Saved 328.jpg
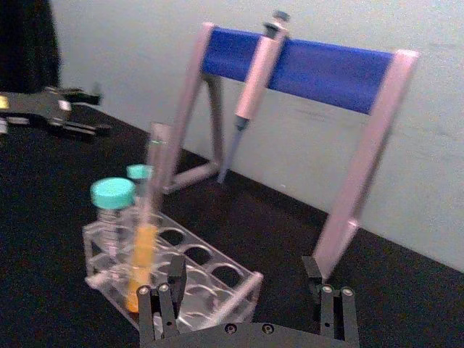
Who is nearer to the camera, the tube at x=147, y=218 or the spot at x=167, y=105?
The tube at x=147, y=218 is nearer the lens.

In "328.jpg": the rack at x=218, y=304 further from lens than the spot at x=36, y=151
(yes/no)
no

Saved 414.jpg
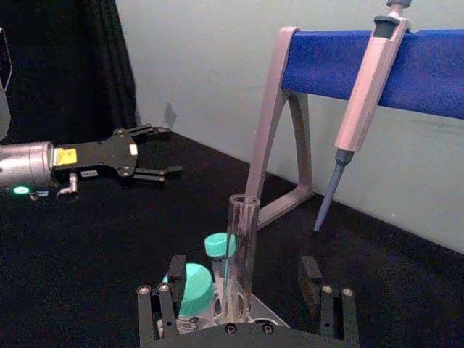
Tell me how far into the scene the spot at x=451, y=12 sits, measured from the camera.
Somewhere near 30.5 centimetres.

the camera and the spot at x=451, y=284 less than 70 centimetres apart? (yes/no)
yes

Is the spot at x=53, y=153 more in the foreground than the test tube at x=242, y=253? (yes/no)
no

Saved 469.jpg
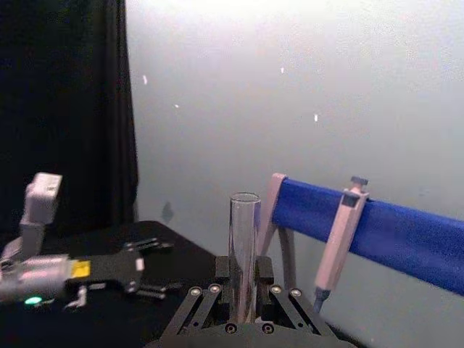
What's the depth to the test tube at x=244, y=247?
I'd say 14.2 centimetres.

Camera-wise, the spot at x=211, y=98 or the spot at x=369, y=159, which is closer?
Looks like the spot at x=369, y=159.

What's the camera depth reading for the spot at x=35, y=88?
Its depth is about 81.8 centimetres.

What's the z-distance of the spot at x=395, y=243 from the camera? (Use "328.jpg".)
45.0 centimetres from the camera.

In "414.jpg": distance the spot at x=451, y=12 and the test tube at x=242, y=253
Close to 35.5 centimetres.

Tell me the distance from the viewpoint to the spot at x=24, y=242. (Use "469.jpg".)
It's roughly 31.6 centimetres from the lens.

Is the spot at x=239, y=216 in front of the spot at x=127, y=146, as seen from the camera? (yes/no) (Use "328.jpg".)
yes

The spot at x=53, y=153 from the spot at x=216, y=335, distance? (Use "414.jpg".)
Roughly 32.8 centimetres.

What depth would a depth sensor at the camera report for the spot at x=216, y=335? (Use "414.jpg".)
Around 9.7 centimetres.

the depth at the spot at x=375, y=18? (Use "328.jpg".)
Around 39.1 centimetres.

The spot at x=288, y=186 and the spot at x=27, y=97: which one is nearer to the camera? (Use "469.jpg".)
The spot at x=288, y=186 is closer to the camera.

